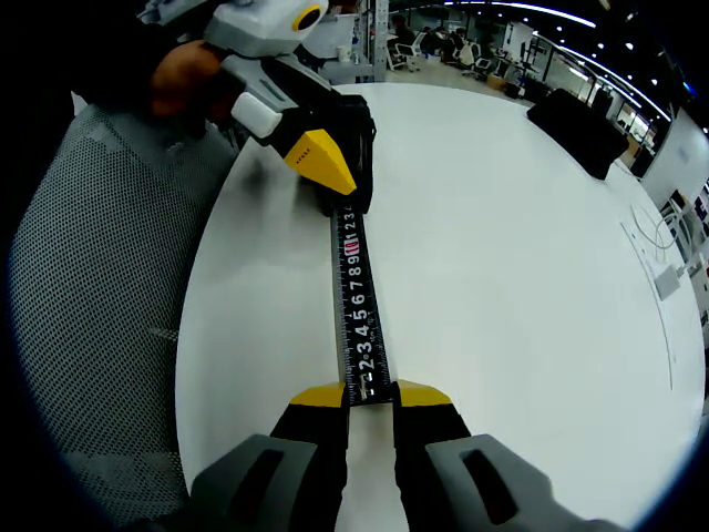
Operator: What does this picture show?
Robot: A gripper with yellow-tipped jaws holds the end of a black measuring tape stretched over a white table, with another gripper device at the far end of the tape.
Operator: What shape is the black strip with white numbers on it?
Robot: Long, narrow and straight
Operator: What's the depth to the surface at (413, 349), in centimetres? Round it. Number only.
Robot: 13
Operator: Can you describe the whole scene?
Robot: A black measuring tape with white numbers is pulled out above a white table, between the yellow-tipped jaws at the bottom and another white, black and yellow device further away. A grey mesh surface is on the left, and a black object and a white cable lie on the right side of the table. Behind it is an office-like room with chairs, people and strip lights on a dark ceiling.
